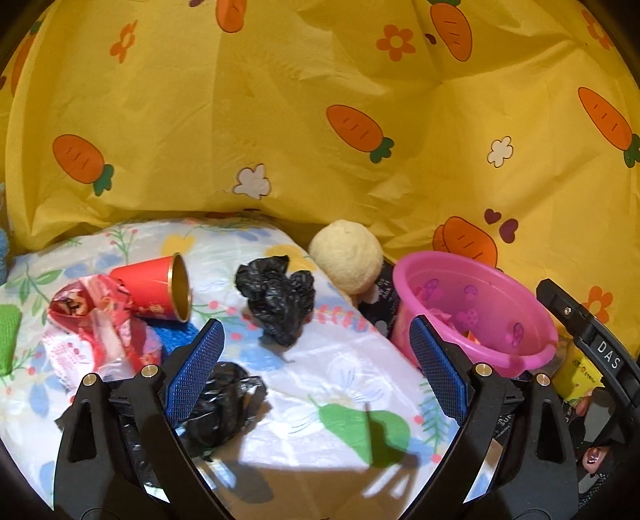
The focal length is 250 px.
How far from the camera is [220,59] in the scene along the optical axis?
22.5 cm

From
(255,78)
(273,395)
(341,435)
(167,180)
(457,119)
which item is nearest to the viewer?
(341,435)

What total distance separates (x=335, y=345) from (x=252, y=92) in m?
0.360

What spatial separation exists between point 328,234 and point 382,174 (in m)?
0.215

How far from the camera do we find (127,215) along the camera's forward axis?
347 mm

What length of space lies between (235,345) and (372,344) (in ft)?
0.478

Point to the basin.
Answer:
(528,320)

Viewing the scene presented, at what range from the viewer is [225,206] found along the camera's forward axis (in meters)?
0.395

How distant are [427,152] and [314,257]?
14.06 inches

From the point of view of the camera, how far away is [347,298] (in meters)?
0.438

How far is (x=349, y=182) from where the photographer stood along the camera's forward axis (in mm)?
522

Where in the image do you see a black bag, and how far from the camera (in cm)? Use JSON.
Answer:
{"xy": [276, 300], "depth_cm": 22.1}

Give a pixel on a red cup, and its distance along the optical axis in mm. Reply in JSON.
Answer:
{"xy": [156, 288], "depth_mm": 184}

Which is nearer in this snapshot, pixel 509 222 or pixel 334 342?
pixel 334 342

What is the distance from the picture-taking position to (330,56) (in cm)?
35.7

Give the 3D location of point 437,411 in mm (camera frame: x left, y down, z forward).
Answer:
(-117, 150, 178)

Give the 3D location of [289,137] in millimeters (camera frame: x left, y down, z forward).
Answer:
(49, -208, 394)

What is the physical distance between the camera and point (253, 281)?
218mm

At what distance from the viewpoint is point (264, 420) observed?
0.161 m

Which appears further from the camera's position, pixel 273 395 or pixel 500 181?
pixel 500 181
